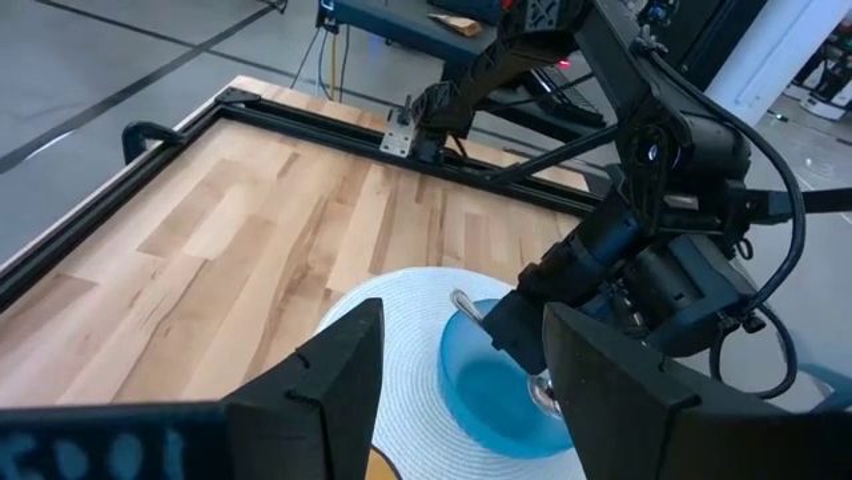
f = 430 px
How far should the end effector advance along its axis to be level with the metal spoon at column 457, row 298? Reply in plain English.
Along the gripper's pointing direction, the metal spoon at column 457, row 298 lies ahead of the fingertips by 33.4 centimeters.

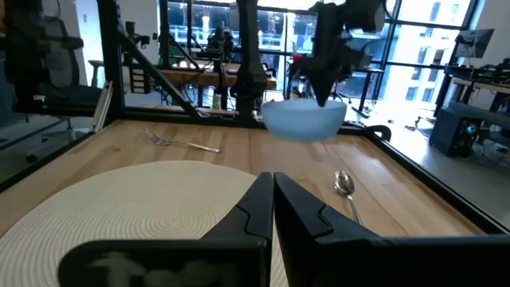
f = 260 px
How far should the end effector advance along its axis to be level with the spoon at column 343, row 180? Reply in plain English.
Along the gripper's pointing direction, the spoon at column 343, row 180 lies ahead of the fingertips by 31.9 centimeters.

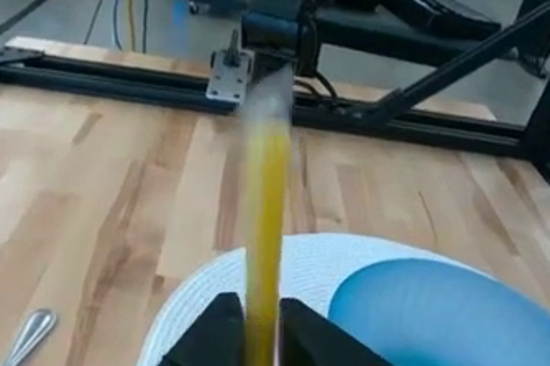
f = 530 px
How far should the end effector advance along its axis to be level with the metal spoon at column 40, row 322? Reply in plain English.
Along the gripper's pointing direction, the metal spoon at column 40, row 322 lies ahead of the fingertips by 24.4 centimeters.

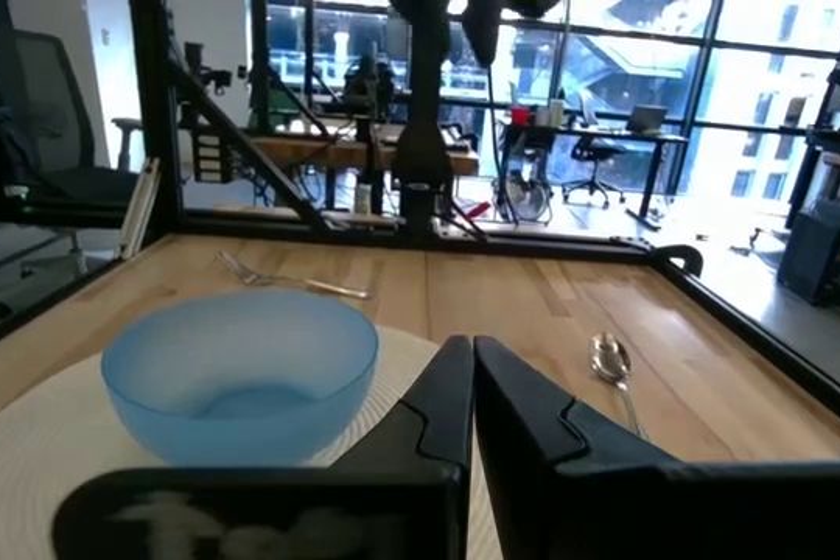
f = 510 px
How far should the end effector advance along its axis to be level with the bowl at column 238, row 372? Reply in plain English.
Along the gripper's pointing direction, the bowl at column 238, row 372 lies ahead of the fingertips by 24.6 centimeters.

